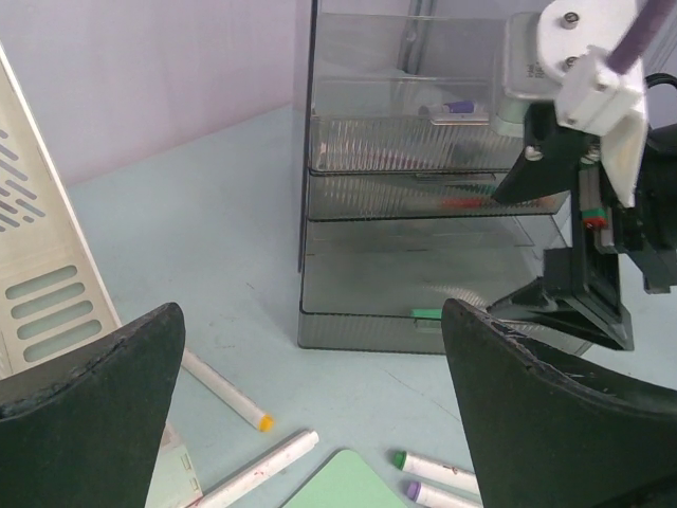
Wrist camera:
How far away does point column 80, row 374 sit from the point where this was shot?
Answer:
3.3 inches.
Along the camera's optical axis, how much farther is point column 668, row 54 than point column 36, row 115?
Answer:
That's about 5.2 inches.
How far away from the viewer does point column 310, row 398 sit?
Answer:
Depth: 13.4 inches.
